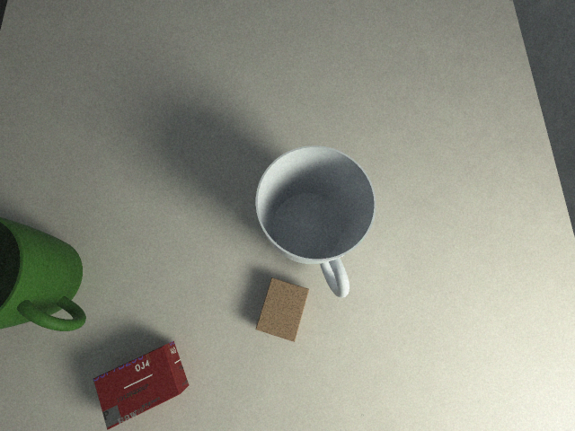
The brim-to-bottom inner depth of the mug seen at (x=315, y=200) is 9.8 centimeters.
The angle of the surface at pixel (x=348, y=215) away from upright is 7 deg.
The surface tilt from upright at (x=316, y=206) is 90 deg.
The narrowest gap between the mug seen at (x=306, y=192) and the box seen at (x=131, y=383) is 13.8 centimeters.
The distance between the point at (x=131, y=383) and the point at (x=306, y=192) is 25.3 centimeters.
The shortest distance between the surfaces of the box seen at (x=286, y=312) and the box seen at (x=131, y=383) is 8.2 centimeters.
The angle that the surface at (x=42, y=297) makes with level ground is 86 deg.
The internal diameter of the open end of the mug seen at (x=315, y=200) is 9.4 centimeters.
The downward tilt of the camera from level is 76 deg.
